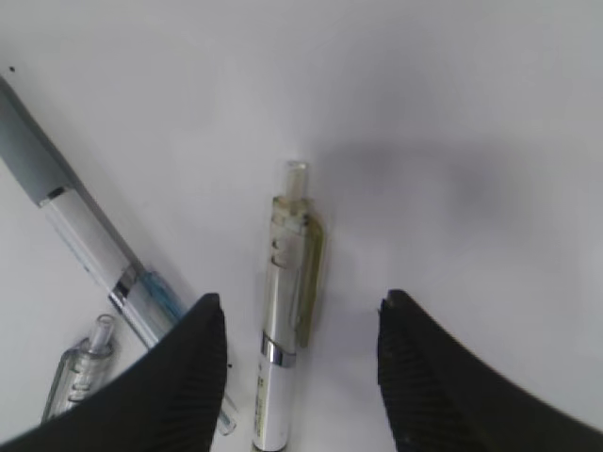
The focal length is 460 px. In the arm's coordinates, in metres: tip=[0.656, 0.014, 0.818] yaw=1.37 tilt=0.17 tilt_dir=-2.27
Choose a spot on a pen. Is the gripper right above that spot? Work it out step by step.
Pen: pixel (296, 230)
Where the gripper would land: (308, 266)
Gap right in the image ≈ -0.004 m
Gap up in the image ≈ 0.011 m
Image right, in the arm's axes = (cos(yaw), sin(yaw)) = (cos(1.37), sin(1.37)) = (0.199, 0.980)
Image up, in the arm's axes = (-sin(yaw), cos(yaw)) = (-0.980, 0.199)
Move = gap right · image right + gap up · image up = -0.004 · (0.199, 0.980) + 0.011 · (-0.980, 0.199) = (-0.012, -0.002) m
Goal = tip + move = (0.656, 0.014) + (-0.012, -0.002) = (0.644, 0.012) m
Length of the move = √((-0.012)² + (-0.002)²) = 0.012 m
Lined up (within 0.02 m)? 0.012 < 0.02, so yes
